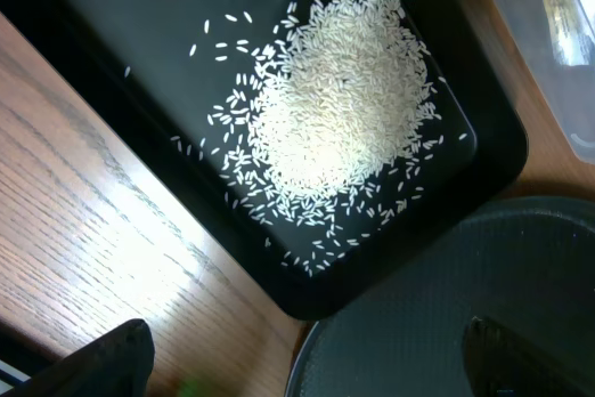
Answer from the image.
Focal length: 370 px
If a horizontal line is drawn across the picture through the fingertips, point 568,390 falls below it.
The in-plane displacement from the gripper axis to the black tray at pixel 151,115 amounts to 0.100m to the left and 0.021m up.
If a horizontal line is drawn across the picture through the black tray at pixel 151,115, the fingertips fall below it.
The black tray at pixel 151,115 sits 0.190m from the gripper's fingertips.
